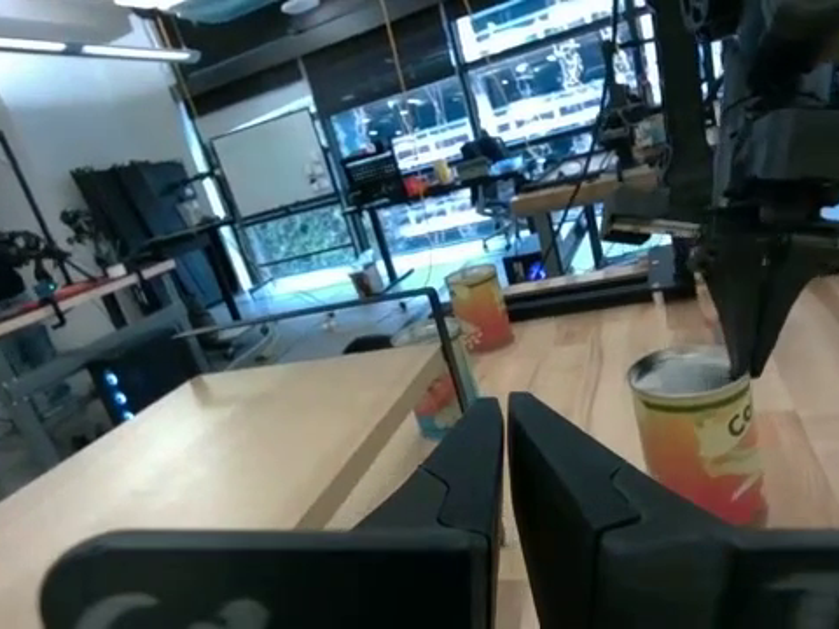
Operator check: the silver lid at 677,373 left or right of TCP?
Right.
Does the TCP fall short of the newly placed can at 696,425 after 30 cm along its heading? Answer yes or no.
No.
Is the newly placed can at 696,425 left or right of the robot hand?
Right.
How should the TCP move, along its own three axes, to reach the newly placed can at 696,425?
Right by 4.9 in, down by 4.1 in, forward by 6.9 in.
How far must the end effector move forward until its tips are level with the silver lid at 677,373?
~8.4 in.
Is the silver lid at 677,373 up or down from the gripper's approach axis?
Down.
